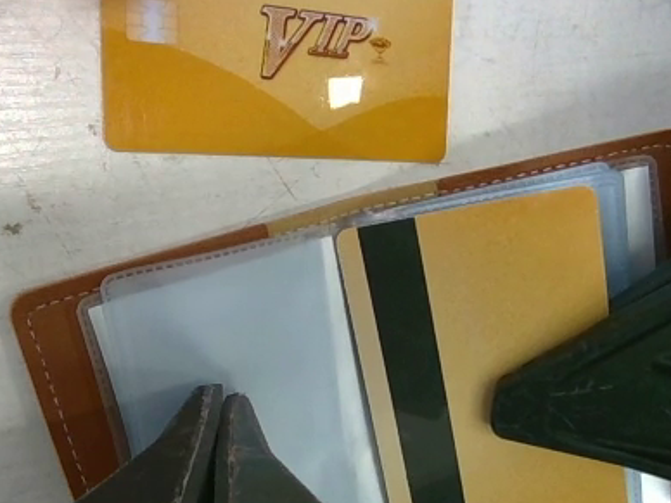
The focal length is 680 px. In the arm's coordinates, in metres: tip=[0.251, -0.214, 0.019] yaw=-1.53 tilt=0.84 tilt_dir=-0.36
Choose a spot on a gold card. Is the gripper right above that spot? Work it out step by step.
Gold card: at (284, 31)
Where the gripper would land: (209, 399)
Error right in the picture ~ 0.016 m
Error up in the picture ~ 0.081 m
Picture right, in the arm's axes = (cos(yaw), sin(yaw)) = (cos(-1.53), sin(-1.53)) = (0.041, -0.999)
Picture up, in the arm's axes = (-sin(yaw), cos(yaw)) = (0.999, 0.041)
Move = error right * picture right + error up * picture up = 0.016 * (0.041, -0.999) + 0.081 * (0.999, 0.041) = (0.082, -0.013) m
Goal = tip + move = (0.251, -0.214) + (0.082, -0.013) = (0.333, -0.227) m
Distance to move = sqrt(0.082**2 + (-0.013)**2) = 0.083 m
Lined up (within 0.02 m)? 0.083 >= 0.02, so no
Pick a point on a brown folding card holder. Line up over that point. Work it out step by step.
Brown folding card holder: at (49, 311)
Where the gripper would land: (209, 399)
Error right in the picture ~ -0.035 m
Error up in the picture ~ 0.021 m
Picture right, in the arm's axes = (cos(yaw), sin(yaw)) = (cos(-1.53), sin(-1.53)) = (0.041, -0.999)
Picture up, in the arm's axes = (-sin(yaw), cos(yaw)) = (0.999, 0.041)
Move = error right * picture right + error up * picture up = -0.035 * (0.041, -0.999) + 0.021 * (0.999, 0.041) = (0.020, 0.036) m
Goal = tip + move = (0.251, -0.214) + (0.020, 0.036) = (0.271, -0.178) m
Distance to move = sqrt(0.020**2 + 0.036**2) = 0.041 m
Lined up before the move (within 0.02 m)? 0.041 >= 0.02, so no
